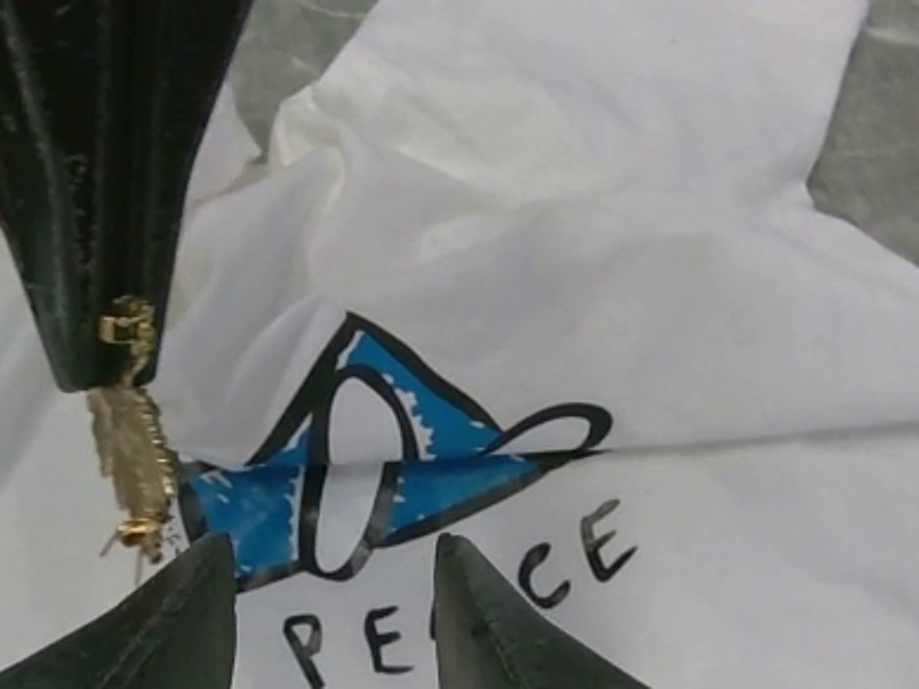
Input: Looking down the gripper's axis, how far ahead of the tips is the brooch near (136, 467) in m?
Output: 0.009 meters
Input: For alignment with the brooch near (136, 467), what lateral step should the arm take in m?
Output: left by 0.031 meters
